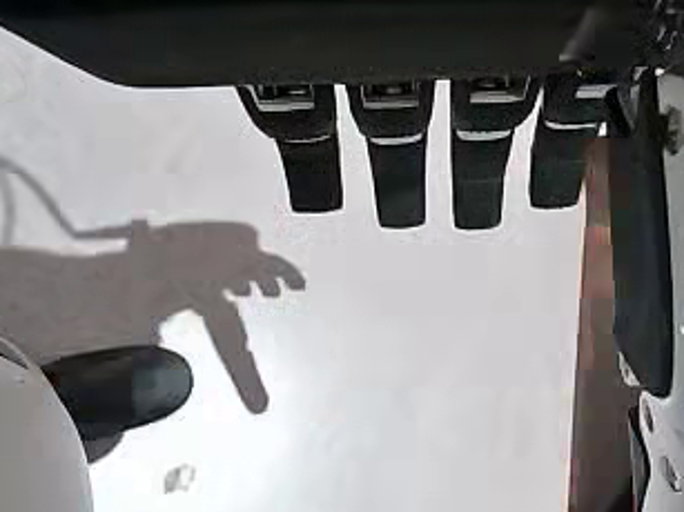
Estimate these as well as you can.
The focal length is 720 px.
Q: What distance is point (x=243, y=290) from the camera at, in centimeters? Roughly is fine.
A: 59 cm
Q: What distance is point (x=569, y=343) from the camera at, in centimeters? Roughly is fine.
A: 66 cm
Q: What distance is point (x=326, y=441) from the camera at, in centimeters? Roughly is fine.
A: 59 cm
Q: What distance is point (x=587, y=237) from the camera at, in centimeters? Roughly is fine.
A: 68 cm
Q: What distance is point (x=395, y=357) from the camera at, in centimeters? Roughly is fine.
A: 61 cm
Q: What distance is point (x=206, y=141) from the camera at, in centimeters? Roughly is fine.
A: 60 cm
